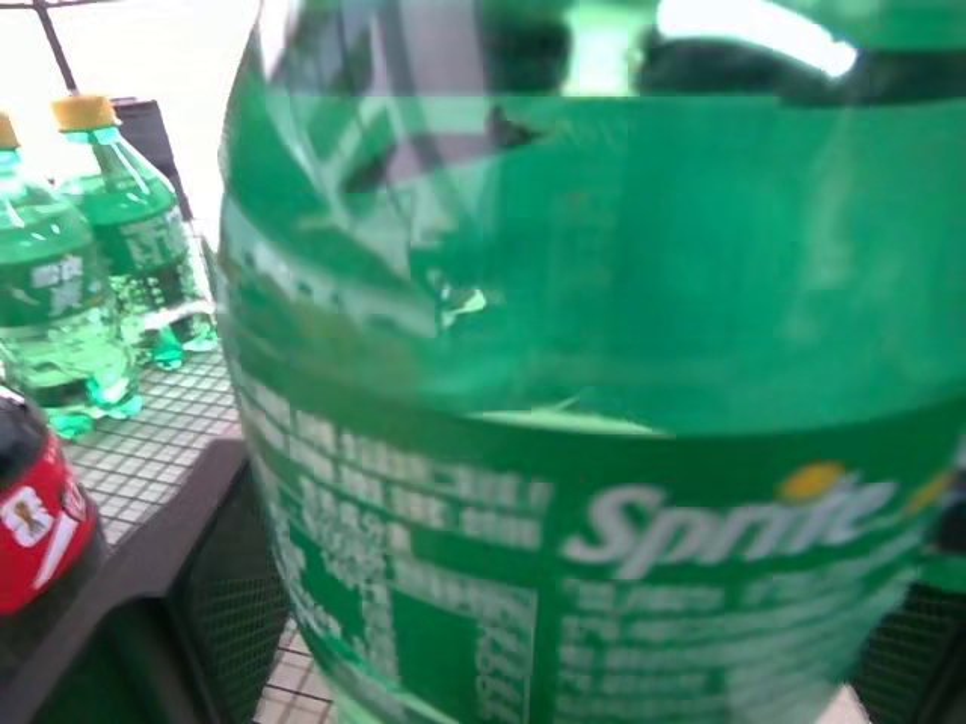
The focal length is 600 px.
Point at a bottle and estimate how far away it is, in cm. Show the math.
Pixel: (129, 202)
Opposite edges: (74, 96), (187, 351)
Size in the image = √((187 - 74)² + (351 - 96)²) = 279 px
Physical size ≈ 15.1 cm
Depth = focal length · physical size / size in the image = 600 · 15.1 / 279 = 32.5 cm
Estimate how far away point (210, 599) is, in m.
0.06
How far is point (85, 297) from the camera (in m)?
0.29
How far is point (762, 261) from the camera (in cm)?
3.9
